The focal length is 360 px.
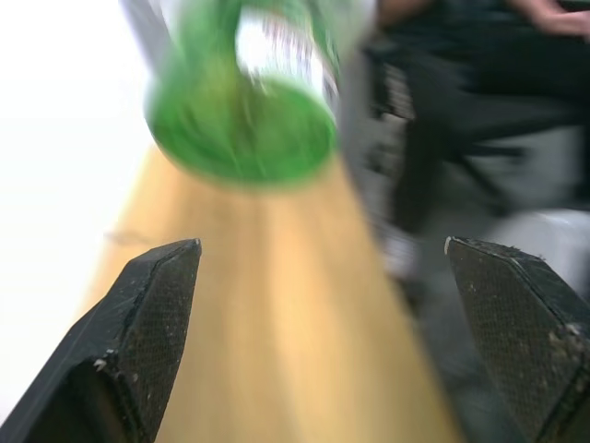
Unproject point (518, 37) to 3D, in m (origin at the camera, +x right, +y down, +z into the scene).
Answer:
(0.535, -0.438, 0.857)

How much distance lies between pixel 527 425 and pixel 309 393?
0.21m

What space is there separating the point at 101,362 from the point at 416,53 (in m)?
1.00

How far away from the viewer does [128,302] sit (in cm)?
6.5

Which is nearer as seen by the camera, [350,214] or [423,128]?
[350,214]

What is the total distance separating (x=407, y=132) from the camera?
36.37 inches

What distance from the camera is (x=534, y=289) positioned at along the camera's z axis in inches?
2.68

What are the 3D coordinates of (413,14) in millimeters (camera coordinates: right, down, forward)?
(290, -505, 880)

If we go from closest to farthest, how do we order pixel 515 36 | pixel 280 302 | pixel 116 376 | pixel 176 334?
pixel 116 376
pixel 176 334
pixel 280 302
pixel 515 36

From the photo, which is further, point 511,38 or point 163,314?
point 511,38

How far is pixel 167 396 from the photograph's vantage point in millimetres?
73

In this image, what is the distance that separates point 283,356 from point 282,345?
0.033 feet

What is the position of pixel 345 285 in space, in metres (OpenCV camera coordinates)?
(0.045, 0.059, 0.328)

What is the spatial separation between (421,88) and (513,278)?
0.91 m

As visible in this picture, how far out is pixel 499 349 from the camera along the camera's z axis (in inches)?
3.02

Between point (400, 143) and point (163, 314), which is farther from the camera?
point (400, 143)

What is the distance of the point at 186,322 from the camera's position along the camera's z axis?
88mm

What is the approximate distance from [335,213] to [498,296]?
0.33m

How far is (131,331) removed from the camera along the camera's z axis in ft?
0.20

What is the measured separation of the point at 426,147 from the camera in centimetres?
90.0

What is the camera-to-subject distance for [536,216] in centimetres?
32.9

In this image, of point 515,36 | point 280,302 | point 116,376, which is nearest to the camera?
point 116,376
